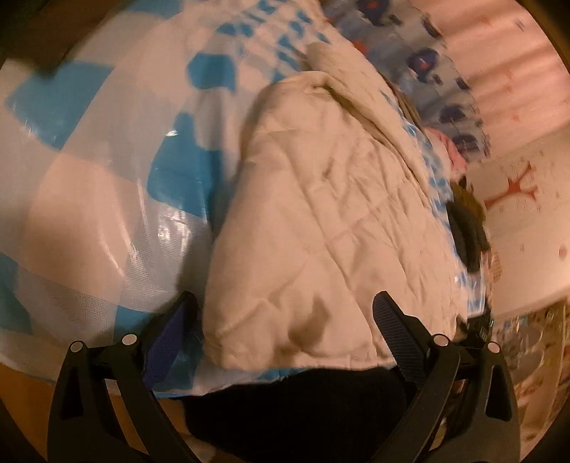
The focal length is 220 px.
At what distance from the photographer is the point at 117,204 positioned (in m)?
0.07

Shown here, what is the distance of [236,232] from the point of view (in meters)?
0.10

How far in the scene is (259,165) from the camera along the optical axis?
0.13m

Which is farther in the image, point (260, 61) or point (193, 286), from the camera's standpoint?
point (260, 61)

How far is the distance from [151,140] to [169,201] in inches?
1.28

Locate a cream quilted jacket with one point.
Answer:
[321,199]

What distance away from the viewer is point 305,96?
210 millimetres

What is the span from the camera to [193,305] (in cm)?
9.5

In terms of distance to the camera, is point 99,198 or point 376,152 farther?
point 376,152

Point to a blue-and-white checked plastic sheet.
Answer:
[89,199]

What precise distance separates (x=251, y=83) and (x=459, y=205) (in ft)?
3.21

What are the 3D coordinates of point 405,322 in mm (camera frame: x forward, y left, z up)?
(77, -52, -38)

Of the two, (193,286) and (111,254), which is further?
(193,286)

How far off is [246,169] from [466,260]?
3.204 ft

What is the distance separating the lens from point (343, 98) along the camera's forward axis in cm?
26.7

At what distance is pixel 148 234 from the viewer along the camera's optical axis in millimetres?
82

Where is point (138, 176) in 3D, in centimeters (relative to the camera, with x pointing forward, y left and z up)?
(7.9, 6.4, 2.5)

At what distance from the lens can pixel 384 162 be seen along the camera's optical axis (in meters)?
0.28

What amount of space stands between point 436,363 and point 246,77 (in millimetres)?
240
